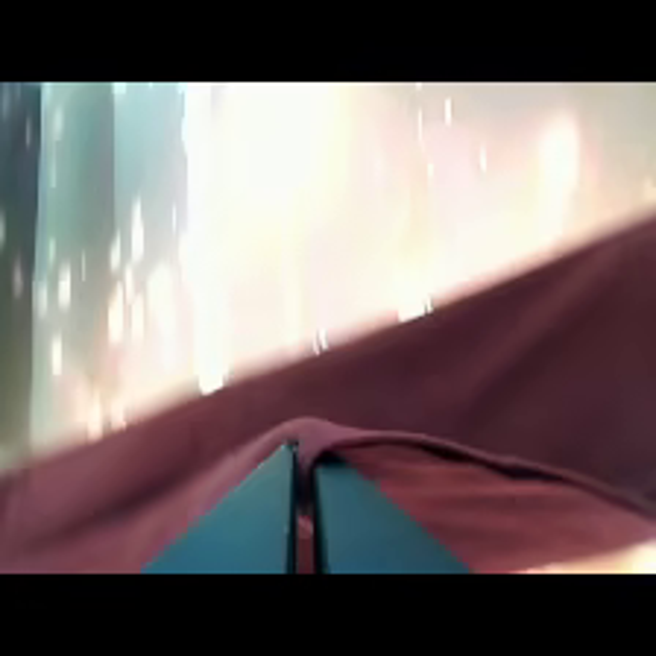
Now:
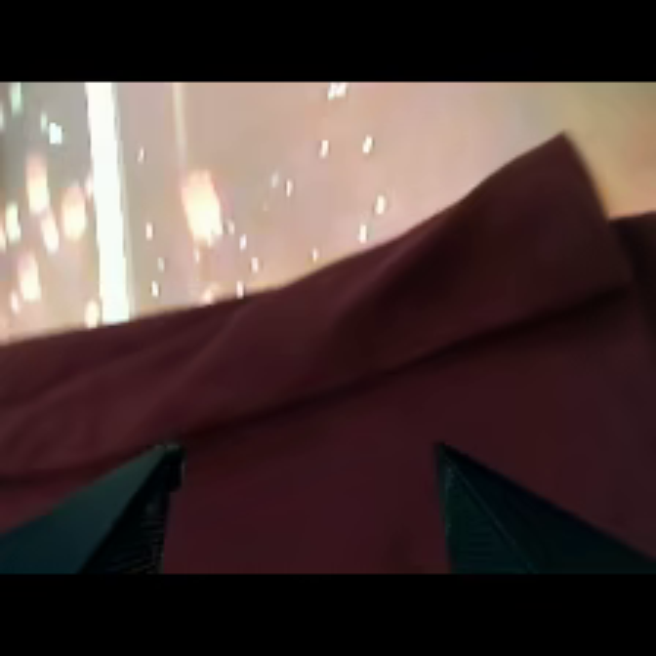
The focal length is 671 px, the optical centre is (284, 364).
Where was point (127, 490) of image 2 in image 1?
on the gripper
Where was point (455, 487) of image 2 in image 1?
on the gripper
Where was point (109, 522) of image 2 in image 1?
on the gripper
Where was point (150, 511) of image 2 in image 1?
on the gripper
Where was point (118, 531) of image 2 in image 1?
on the gripper
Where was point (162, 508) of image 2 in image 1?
on the gripper
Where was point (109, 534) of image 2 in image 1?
on the gripper
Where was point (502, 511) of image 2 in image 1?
on the gripper
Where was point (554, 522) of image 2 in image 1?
on the gripper
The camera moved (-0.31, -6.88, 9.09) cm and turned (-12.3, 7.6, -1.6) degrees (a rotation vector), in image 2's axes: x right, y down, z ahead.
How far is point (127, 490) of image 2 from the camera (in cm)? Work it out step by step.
Match in image 1: it moves with the camera, so can't triangulate
Estimated depth: about 16.1 cm
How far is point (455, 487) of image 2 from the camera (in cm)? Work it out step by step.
Match in image 1: it moves with the camera, so can't triangulate
Estimated depth: about 17.9 cm
